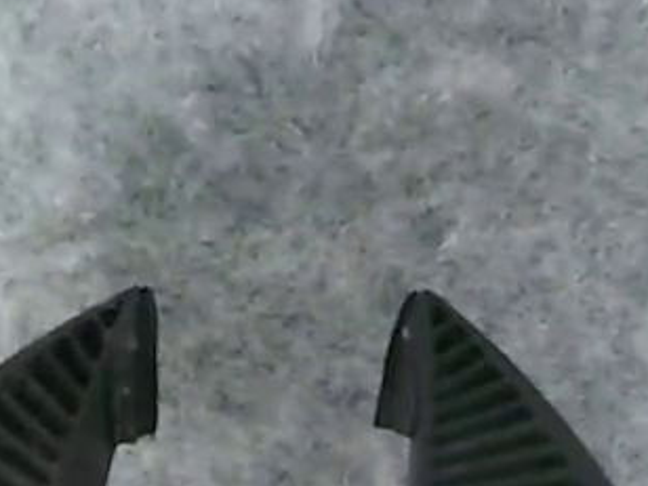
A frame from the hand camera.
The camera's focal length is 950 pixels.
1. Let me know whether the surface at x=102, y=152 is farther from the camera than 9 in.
Nope.
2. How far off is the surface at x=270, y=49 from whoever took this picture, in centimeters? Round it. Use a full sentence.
Seen from the camera, the surface at x=270, y=49 lies at a depth of 13 cm.
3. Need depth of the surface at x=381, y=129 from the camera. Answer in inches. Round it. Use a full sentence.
The surface at x=381, y=129 lies at roughly 5 in from the camera.
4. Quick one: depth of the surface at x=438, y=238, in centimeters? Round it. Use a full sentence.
From where the picture was taken, the surface at x=438, y=238 is about 14 cm away.
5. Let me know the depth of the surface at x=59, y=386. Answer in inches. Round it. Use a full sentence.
Looking through the camera, the surface at x=59, y=386 is about 4 in away.
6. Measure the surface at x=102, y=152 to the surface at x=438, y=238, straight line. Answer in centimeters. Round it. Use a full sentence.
distance from the surface at x=102, y=152 to the surface at x=438, y=238 is roughly 5 cm
